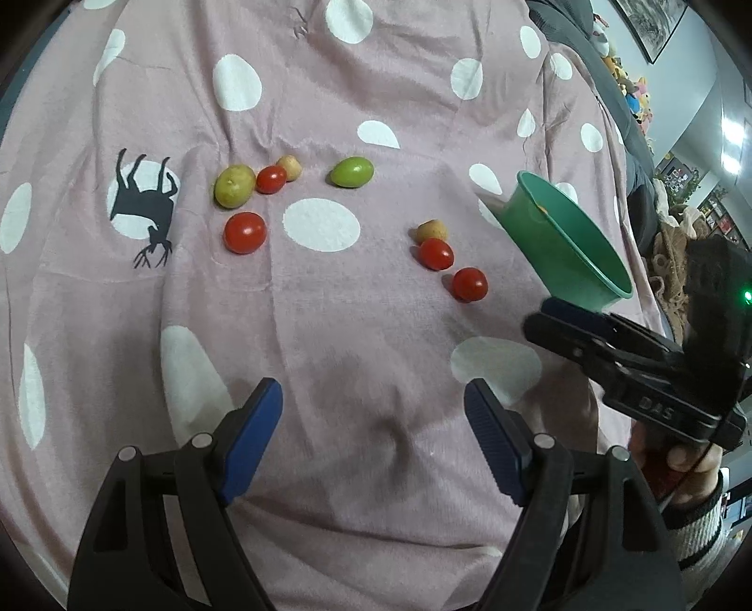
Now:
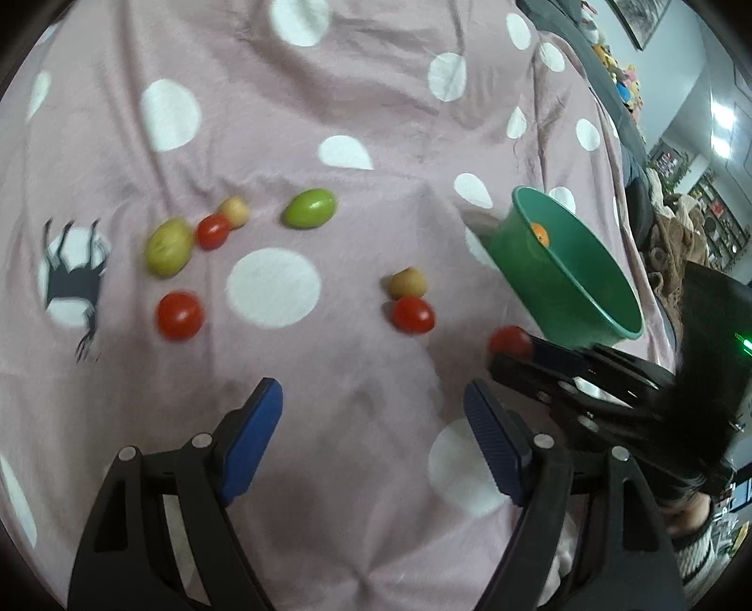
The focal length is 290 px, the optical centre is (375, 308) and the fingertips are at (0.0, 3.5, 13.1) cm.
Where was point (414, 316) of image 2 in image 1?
[436, 253]
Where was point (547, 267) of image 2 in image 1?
[547, 229]
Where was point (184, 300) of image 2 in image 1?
[251, 220]
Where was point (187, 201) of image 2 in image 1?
[249, 155]
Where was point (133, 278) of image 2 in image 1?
[202, 203]
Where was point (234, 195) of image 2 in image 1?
[289, 155]
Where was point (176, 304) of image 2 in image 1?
[243, 222]
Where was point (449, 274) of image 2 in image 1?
[465, 230]
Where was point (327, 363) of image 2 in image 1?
[365, 281]
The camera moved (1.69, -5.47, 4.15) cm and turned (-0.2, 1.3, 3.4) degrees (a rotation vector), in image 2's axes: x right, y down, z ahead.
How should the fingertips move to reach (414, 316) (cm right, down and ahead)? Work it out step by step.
Same point in image 1: (436, 253)
Lens distortion: small
Without the rotation = (436, 253) rotated by (0.2, -1.3, -3.4) degrees = (426, 249)
Parallax in y = 249 - 316 = -67 px
Pixels from centre = 249 - 308 = -59 px
Depth = (focal length * move down - pixels from centre * move ahead) / parallax = (290 * (-5.47) - (-59) * 4.15) / (-67) = (-1586.3 - (-244.85)) / (-67) = -1341.45 / (-67) = 20.0 cm
Right of the camera = (x - centre x) * depth / focal length = (414 - 375) * 20.0 / 290 = 2.7 cm
Down from the camera = (y - centre y) * depth / focal length = (316 - 308) * 20.0 / 290 = 0.6 cm
From the fingertips = (right, down, depth) - fingertips = (2.7, 0.6, 20.0) - (0.0, 3.5, 13.1) = (2.7, -2.9, 6.9) cm
Between the fingers? no
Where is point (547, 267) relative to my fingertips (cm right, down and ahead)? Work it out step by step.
Same point in image 1: (547, 229)
Lens distortion: too large to triangulate
Depth ≈ 19.3 cm
Right of the camera ≈ 13.2 cm
Down from the camera ≈ -3.2 cm
From the fingertips = (right, down, depth) - fingertips = (13.2, -3.2, 19.3) - (0.0, 3.5, 13.1) = (13.2, -6.7, 6.2) cm
Between the fingers? no
